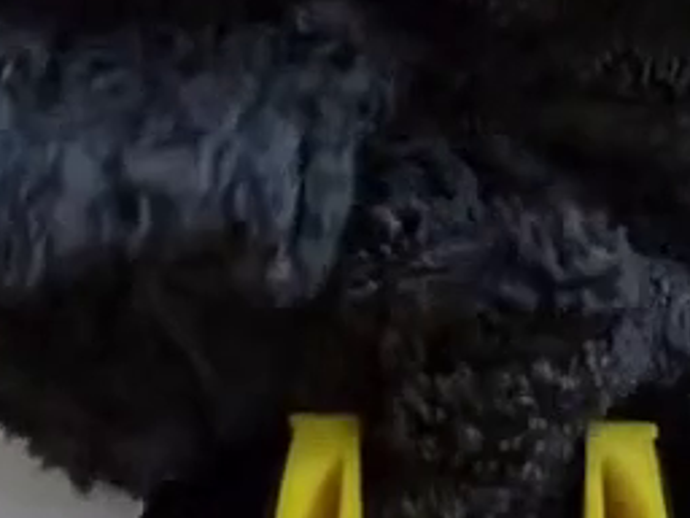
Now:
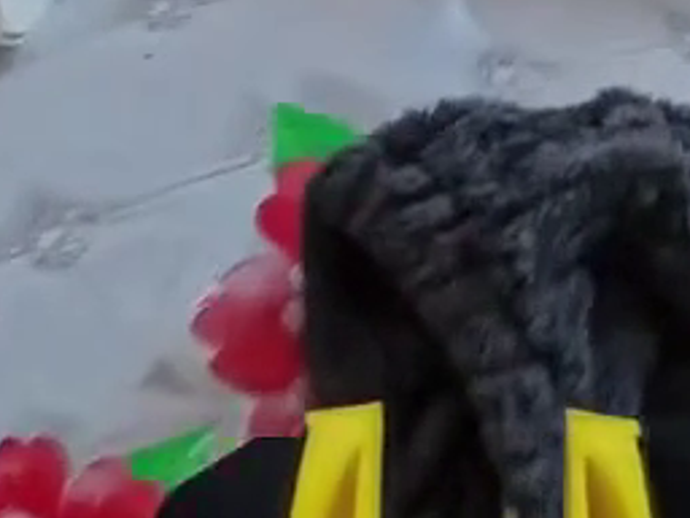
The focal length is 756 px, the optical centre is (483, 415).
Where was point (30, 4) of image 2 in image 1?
out of view
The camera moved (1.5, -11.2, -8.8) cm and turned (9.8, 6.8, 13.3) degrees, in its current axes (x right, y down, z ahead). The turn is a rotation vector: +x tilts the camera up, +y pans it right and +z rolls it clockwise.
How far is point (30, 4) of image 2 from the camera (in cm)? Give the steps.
Match in image 1: out of view, so can't triangulate
Depth ~ 31.2 cm
